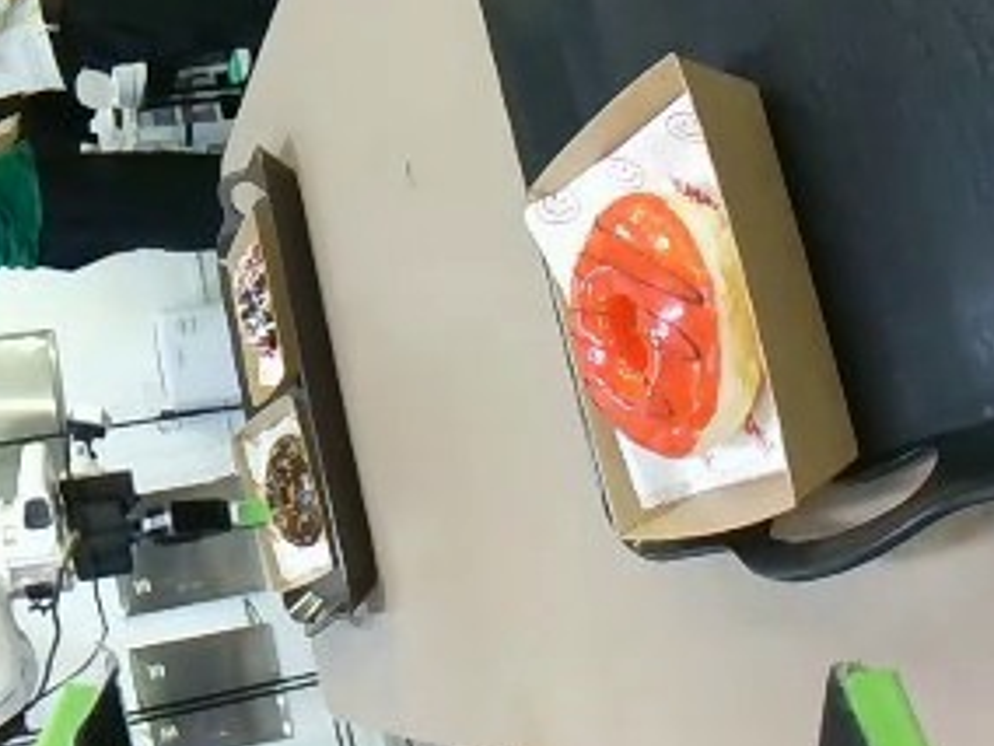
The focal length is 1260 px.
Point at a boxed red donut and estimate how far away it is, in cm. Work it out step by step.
Pixel: (659, 218)
Edge pixels: (623, 88), (746, 522)
Size in pixels = sqrt((746 - 623)^2 + (522 - 88)^2) = 451 px
True size ≈ 14.8 cm
Depth = focal length * true size / size in pixels = 1260 * 14.8 / 451 = 41.3 cm
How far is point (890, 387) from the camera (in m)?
0.362
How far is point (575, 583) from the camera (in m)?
0.612
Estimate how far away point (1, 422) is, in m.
4.450
